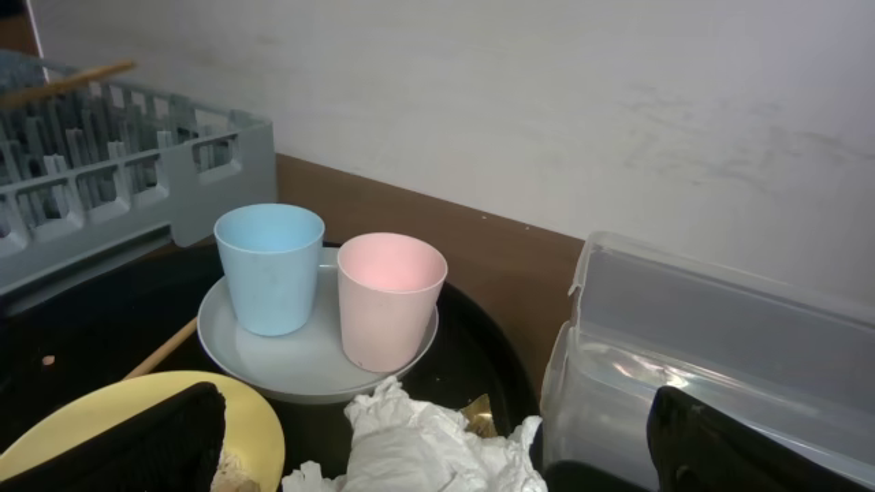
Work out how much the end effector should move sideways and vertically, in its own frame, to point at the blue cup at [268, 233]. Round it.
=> left by 13 cm and down by 7 cm
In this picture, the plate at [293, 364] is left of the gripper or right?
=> left
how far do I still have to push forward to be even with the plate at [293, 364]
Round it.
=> about 19 cm
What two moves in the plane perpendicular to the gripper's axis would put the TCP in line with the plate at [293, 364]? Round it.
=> left by 11 cm and down by 15 cm
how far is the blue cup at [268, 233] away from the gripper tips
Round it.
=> about 29 cm
